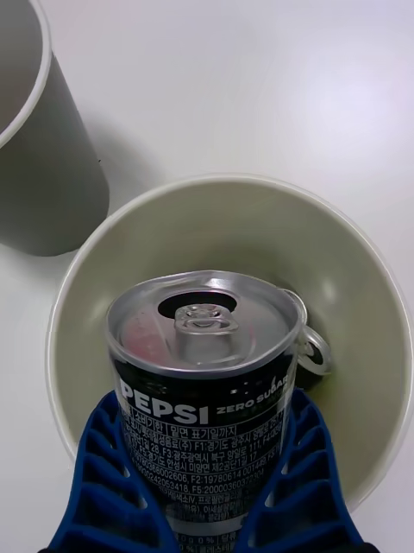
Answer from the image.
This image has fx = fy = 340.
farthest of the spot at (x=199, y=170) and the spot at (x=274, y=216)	the spot at (x=199, y=170)
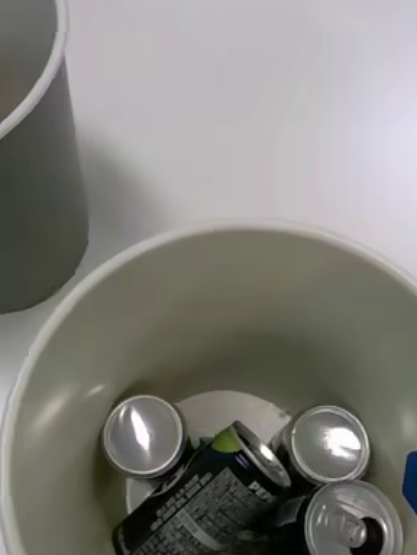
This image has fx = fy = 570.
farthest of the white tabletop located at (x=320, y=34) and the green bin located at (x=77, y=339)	the white tabletop
